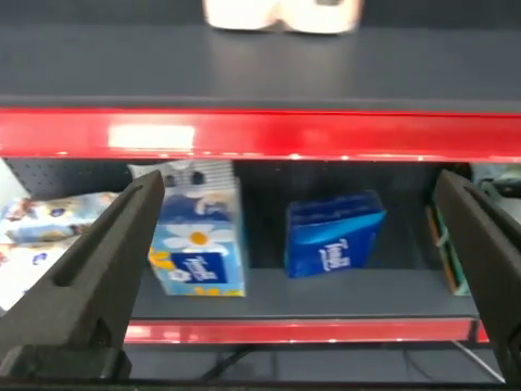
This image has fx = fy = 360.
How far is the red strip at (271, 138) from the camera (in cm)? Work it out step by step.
True size ≈ 3.7 cm
Edge pixels: (271, 110), (271, 158)
Size in the image = 158 - 110 = 48 px
Depth = focal length × true size / size in the image = 360 × 3.7 / 48 = 27.8 cm
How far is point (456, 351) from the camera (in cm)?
92.2
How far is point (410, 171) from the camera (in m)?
0.72
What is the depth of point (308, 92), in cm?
28.8
